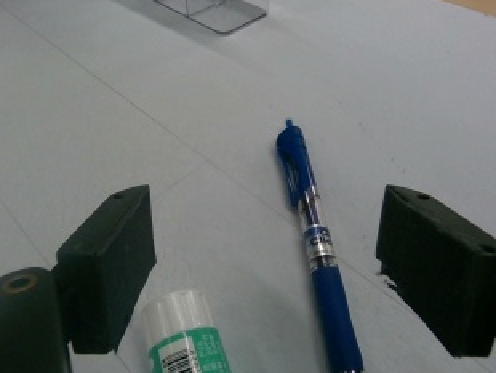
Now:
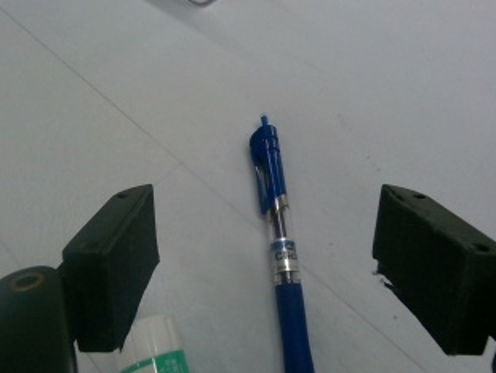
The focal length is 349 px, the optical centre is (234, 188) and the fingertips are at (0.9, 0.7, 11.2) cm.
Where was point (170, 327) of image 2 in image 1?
[205, 303]
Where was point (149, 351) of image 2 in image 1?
[182, 325]
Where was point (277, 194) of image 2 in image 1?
[307, 186]
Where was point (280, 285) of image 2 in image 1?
[317, 270]
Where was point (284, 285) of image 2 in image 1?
[321, 270]
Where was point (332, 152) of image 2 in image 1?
[356, 154]
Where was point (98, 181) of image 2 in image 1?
[124, 175]
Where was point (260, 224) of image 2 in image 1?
[290, 217]
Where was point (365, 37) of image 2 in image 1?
[377, 61]
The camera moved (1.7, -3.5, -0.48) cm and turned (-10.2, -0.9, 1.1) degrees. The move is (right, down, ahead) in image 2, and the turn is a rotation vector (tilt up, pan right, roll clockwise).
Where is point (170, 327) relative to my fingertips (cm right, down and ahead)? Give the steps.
Same point in image 1: (205, 303)
Lens distortion: small
Corrected for the turn = (205, 303) rotated by (10.2, 0.9, -1.1) degrees = (213, 238)
Disparity in y = 238 - 327 = -89 px
Pixels from centre = 238 - 188 = 50 px
Depth = (focal length × move down - pixels from centre × move ahead) / disparity = (349 × (-3.5) - 50 × (-0.48)) / (-89) = (-1221.5 - (-24)) / (-89) = -1197.5 / (-89) = 13.5 cm
Right of the camera = (x - centre x) × depth / focal length = (170 - 234) × 13.5 / 349 = -2.5 cm
Down from the camera = (y - centre y) × depth / focal length = (327 - 188) × 13.5 / 349 = 5.4 cm
Offset = (right, down, depth) - fingertips = (-2.5, 5.4, 13.5) - (0.9, 0.7, 11.2) = (-3.4, 4.7, 2.3) cm
Would closing now pinch that exact spot? no
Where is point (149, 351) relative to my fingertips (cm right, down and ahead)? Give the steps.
Same point in image 1: (182, 325)
Lens distortion: small
Corrected for the turn = (182, 325) rotated by (10.2, 0.9, -1.1) degrees = (192, 258)
Disparity in y = 258 - 351 = -93 px
Pixels from centre = 258 - 188 = 70 px
Depth = (focal length × move down - pixels from centre × move ahead) / disparity = (349 × (-3.5) - 70 × (-0.48)) / (-93) = (-1221.5 - (-33.6)) / (-93) = -1187.9 / (-93) = 12.8 cm
Right of the camera = (x - centre x) × depth / focal length = (149 - 234) × 12.8 / 349 = -3.1 cm
Down from the camera = (y - centre y) × depth / focal length = (351 - 188) × 12.8 / 349 = 6.0 cm
Offset = (right, down, depth) - fingertips = (-3.1, 6.0, 12.8) - (0.9, 0.7, 11.2) = (-4.0, 5.3, 1.6) cm
Would closing now pinch that exact spot? no
